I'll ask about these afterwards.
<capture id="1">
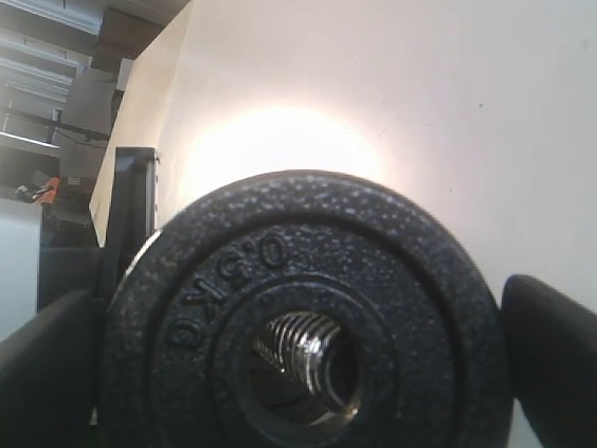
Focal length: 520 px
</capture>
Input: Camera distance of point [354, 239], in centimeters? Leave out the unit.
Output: 9.6
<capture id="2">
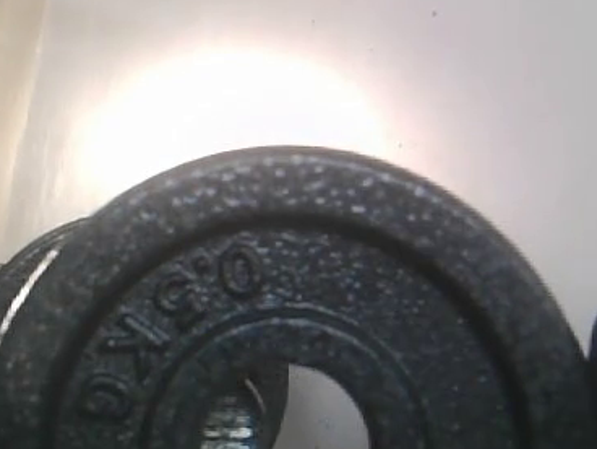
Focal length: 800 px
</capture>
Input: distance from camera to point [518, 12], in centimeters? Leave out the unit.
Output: 16.7
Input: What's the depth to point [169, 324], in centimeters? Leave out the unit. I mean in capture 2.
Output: 9.5
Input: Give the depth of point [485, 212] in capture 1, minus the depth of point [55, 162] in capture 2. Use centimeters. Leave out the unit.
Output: -41.2
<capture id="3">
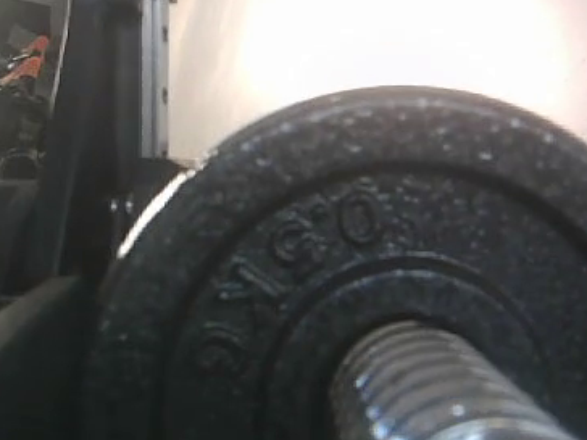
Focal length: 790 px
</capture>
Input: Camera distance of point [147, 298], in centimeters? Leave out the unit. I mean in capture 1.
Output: 9.1
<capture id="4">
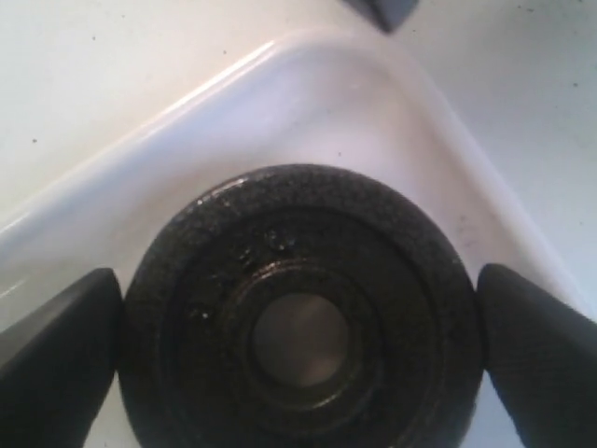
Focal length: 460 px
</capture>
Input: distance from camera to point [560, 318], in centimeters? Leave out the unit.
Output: 8.1
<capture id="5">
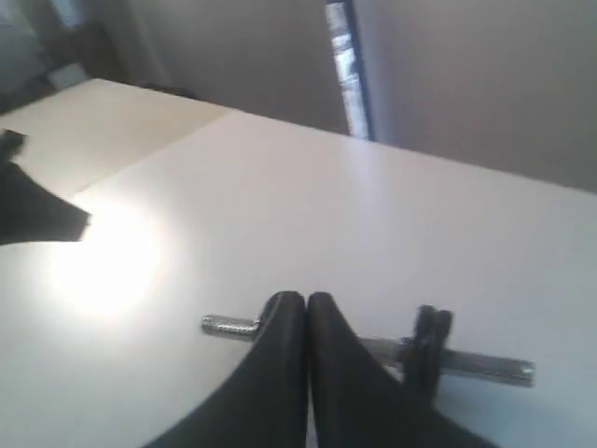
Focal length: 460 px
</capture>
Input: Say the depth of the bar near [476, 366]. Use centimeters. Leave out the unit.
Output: 41.1
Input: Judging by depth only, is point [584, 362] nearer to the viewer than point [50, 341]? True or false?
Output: true
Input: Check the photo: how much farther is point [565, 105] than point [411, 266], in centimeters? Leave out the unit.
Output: 12.9
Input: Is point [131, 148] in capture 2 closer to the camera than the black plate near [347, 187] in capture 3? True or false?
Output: false
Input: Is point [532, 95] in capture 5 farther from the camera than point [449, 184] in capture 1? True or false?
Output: true
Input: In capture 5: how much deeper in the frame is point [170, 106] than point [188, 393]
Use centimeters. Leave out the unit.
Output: 96.7
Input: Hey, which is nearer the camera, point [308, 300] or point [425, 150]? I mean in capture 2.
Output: point [308, 300]
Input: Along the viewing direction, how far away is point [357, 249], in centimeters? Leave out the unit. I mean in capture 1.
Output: 9.6
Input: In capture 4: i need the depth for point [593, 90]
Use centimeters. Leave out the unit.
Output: 12.2
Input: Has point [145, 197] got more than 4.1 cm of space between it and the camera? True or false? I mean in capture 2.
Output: true
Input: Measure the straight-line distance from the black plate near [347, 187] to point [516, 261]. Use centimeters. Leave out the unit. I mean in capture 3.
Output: 2.2
